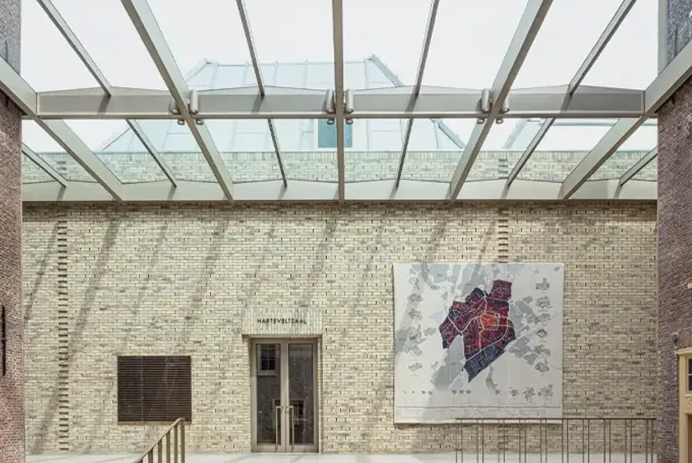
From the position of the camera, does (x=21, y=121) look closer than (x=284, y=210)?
Yes

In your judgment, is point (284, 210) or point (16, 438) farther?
point (284, 210)

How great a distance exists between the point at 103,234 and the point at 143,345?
2104 mm

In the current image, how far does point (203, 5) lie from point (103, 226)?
8099mm

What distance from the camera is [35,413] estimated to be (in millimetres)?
17039

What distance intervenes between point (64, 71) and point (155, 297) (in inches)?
236

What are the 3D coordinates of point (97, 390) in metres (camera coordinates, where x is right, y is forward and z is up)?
(-4.34, 17.07, -2.78)

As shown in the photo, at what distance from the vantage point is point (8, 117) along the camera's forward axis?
12.8 metres

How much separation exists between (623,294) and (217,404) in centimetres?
736

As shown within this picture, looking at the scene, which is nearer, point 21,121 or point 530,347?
point 21,121

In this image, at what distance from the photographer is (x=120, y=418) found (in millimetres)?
17018

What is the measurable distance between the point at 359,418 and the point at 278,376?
5.34 ft

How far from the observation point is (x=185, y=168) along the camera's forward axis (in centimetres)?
1674

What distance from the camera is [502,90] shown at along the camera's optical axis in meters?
11.8

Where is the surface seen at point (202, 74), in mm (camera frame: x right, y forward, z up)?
(-1773, 12085, 1935)

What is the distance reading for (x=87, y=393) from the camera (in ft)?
56.0

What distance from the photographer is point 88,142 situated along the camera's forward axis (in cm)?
1508

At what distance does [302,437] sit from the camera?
17.2 metres

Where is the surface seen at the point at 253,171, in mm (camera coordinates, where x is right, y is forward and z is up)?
(-1587, 16765, 1023)

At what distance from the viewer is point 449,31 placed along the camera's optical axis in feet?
35.0

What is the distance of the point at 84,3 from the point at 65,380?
8797mm
